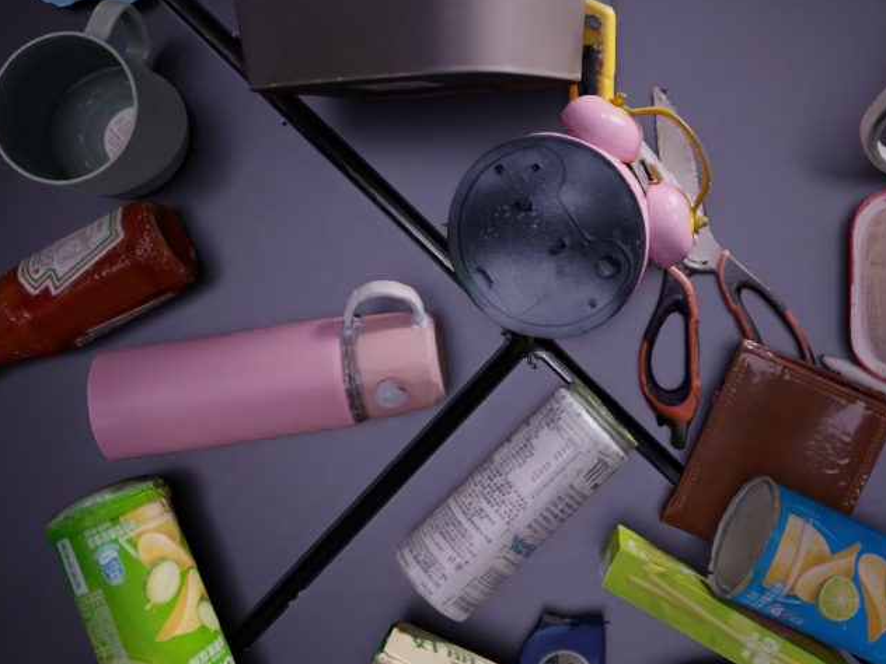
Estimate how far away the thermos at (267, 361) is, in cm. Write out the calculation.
Edges: (88, 416), (437, 336)
Physical size parallel to the image plane ≈ 20.8 cm
Apparent size = √((437 - 88)² + (416 - 336)²) = 358 px
Focal length ≈ 1290 px
Distance from the camera = focal length · physical size / apparent size = 1290 · 20.8 / 358 = 74.9 cm
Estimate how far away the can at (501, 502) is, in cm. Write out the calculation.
Edges: (418, 594), (603, 408)
Physical size parallel to the image plane ≈ 15.3 cm
Apparent size = √((603 - 418)² + (594 - 408)²) = 262 px
Distance from the camera = focal length · physical size / apparent size = 1290 · 15.3 / 262 = 75.3 cm
